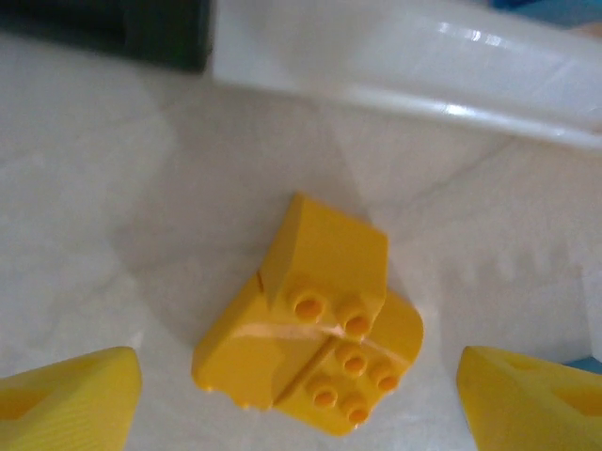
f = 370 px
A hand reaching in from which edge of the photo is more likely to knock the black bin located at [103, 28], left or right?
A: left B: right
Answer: A
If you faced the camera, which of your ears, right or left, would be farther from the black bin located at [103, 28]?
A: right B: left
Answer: B
